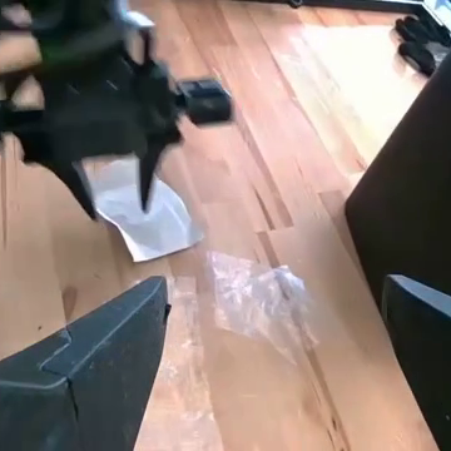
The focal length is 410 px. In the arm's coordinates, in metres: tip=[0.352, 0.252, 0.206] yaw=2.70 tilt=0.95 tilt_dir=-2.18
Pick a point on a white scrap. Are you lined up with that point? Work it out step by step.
White scrap: pixel (148, 223)
Spot straight below the gripper: (185, 413)
Error right in the picture ≈ -0.045 m
Error up in the picture ≈ 0.154 m
Picture right, in the arm's axes = (cos(yaw), sin(yaw)) = (cos(2.70), sin(2.70)) = (-0.904, 0.427)
Picture up, in the arm's axes = (-sin(yaw), cos(yaw)) = (-0.427, -0.904)
Move = error right × picture right + error up × picture up = -0.045 × (-0.904, 0.427) + 0.154 × (-0.427, -0.904) = (-0.025, -0.158) m
New position = tip + move = (0.352, 0.252) + (-0.025, -0.158) = (0.327, 0.094) m
Distance to move = √((-0.025)² + (-0.158)²) = 0.160 m
Lined up (within 0.02 m)? 0.160 ≥ 0.02, so no
